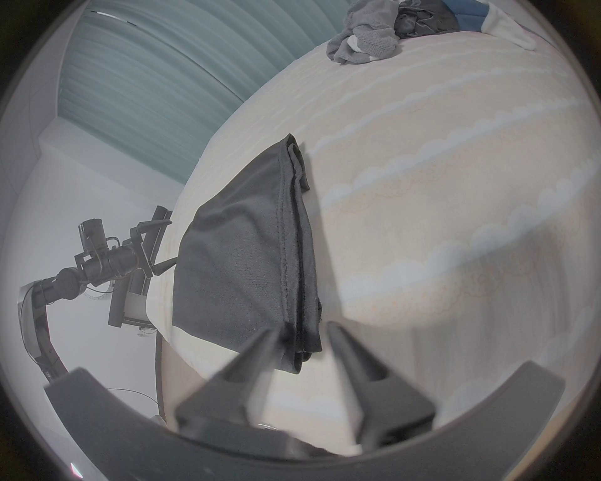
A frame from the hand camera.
Pixel (313, 262) is at a depth of 12.9 centimeters.
Between pixel (217, 152) and pixel (430, 119), the one closer to the camera is pixel (430, 119).
Along the camera's viewing axis, pixel (288, 142) is 20.1 centimeters out.
The distance between the camera and pixel (160, 317) comes out to 36.5 centimeters.
The depth of pixel (332, 146) is 15.5 centimeters.
From the lens, pixel (252, 302) is about 14.9 centimeters away.
